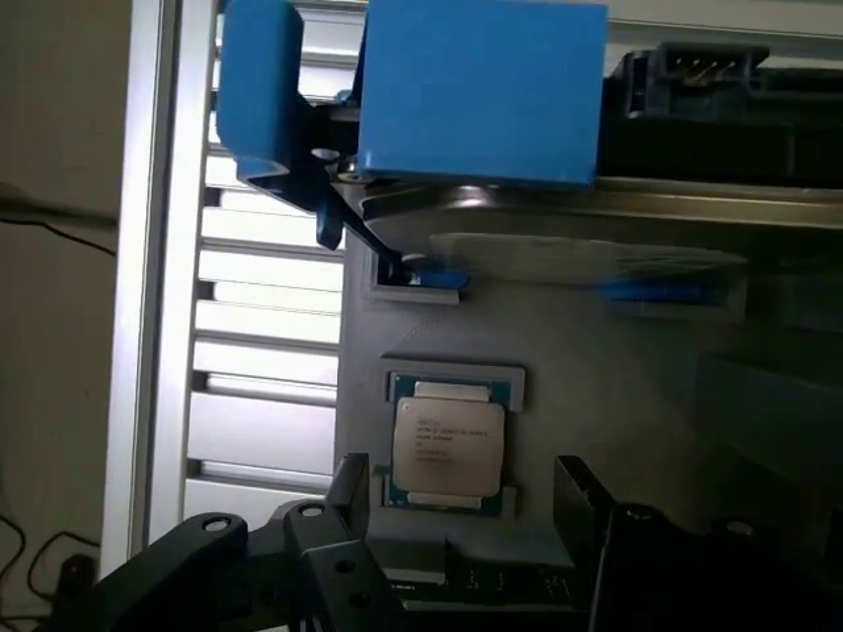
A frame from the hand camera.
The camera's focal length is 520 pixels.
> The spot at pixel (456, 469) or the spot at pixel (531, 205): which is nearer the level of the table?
spot at pixel (456, 469)
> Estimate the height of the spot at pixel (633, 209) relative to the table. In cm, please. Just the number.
14.6
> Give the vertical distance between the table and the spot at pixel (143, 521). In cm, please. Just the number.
0.0
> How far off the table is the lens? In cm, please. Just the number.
21.3
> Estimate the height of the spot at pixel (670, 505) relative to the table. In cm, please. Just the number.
0.0
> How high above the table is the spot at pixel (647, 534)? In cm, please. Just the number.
11.4
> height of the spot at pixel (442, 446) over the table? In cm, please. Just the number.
1.7
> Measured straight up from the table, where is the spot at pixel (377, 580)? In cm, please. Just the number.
14.0
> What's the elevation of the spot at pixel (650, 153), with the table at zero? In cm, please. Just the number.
15.0
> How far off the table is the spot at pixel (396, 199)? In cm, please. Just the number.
13.9
